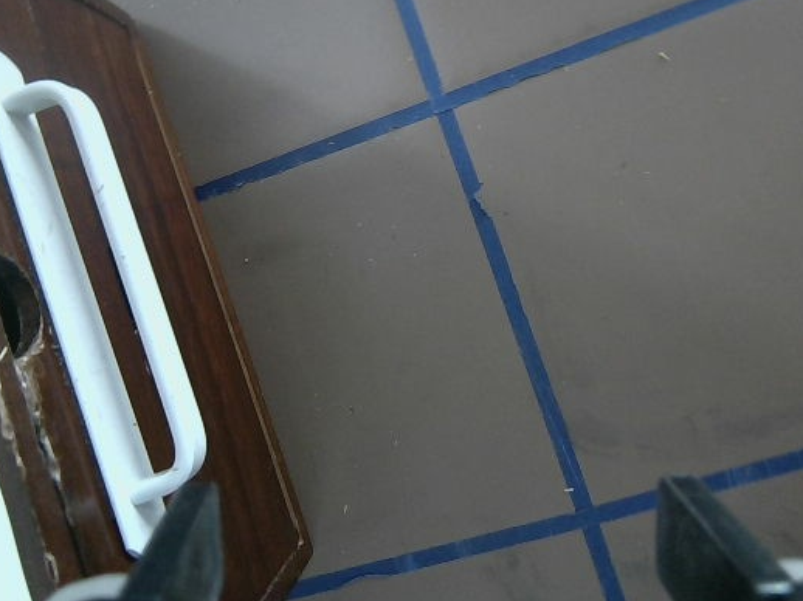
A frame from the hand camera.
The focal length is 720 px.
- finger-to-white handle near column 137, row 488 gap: 151 mm
